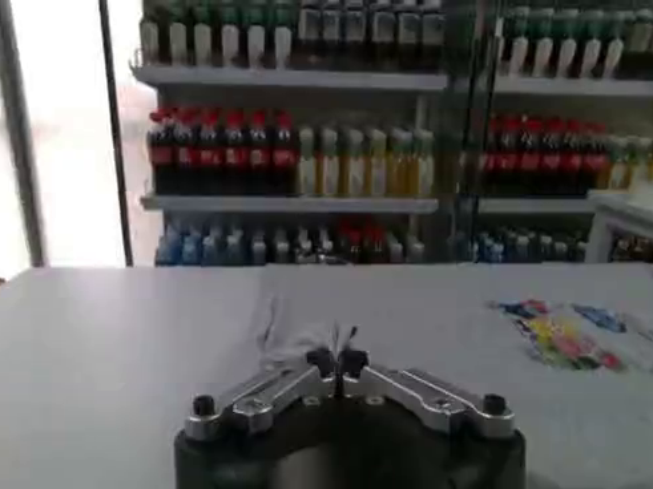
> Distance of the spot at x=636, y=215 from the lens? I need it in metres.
1.103 m
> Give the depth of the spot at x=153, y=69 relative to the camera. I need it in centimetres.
119.1 cm
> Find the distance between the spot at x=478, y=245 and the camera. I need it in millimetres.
1507 mm
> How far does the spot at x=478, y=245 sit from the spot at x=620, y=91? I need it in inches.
24.4 in
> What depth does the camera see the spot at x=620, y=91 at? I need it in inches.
53.8 in
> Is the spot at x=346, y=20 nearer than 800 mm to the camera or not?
No
